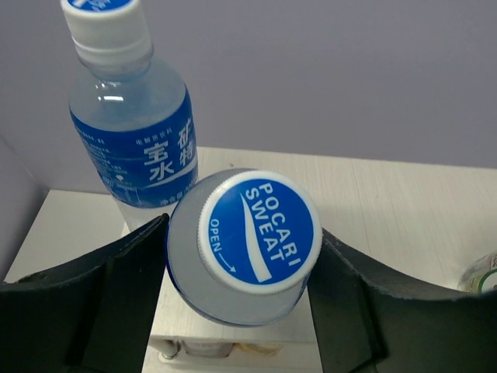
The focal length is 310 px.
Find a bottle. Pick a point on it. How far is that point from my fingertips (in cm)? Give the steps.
Where the fingertips would meet: pixel (235, 224), depth ≈ 14.9 cm
Bottle: pixel (130, 105), depth ≈ 14.0 cm
Ahead = object depth − fingertip depth = 14.0 − 14.9 = -0.9 cm
Right of the fingertips ≈ -4.8 cm
Down from the fingertips ≈ -5.6 cm
Distance = √(ahead² + right² + down²) = √((-0.9)² + (-4.8)² + (-5.6)²) = 7.4 cm
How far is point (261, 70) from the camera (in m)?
0.412
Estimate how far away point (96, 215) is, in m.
0.670
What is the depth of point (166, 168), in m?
0.168
